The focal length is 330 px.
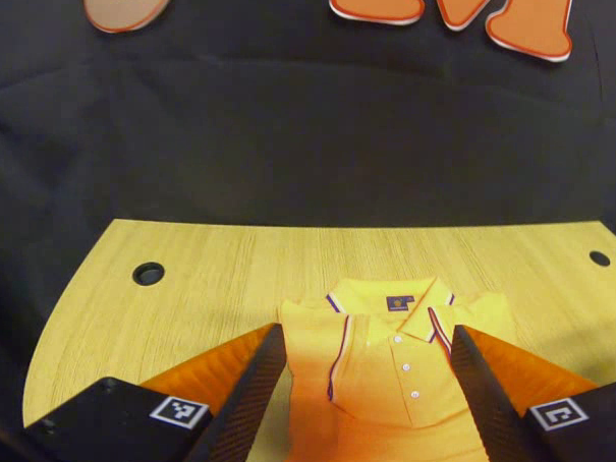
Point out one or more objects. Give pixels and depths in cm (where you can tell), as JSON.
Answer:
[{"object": "orange polo shirt", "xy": [381, 456]}, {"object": "wooden table", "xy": [199, 284], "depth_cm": 50.0}]

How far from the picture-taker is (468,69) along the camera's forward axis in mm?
378

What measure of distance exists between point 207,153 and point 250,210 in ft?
0.474

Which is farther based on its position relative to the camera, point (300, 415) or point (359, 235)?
point (359, 235)

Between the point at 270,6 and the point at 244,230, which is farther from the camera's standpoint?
the point at 244,230

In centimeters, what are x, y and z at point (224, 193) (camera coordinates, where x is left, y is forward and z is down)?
(15.2, 57.1, -7.2)

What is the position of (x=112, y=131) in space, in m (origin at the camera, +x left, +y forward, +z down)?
(0.361, 0.483, -0.184)

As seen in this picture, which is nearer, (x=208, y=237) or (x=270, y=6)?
(x=270, y=6)

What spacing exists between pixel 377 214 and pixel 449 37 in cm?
37.2

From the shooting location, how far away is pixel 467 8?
30.6 centimetres

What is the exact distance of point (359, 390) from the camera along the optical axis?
0.984 ft

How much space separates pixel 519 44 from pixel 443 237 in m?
0.418

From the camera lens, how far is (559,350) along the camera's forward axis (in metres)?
0.323

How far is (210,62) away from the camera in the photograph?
15.91 inches

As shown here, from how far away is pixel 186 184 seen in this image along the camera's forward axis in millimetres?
559

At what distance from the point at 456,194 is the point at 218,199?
17.26 inches

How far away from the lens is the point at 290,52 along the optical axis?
0.391 m

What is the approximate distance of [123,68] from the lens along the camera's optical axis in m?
0.405
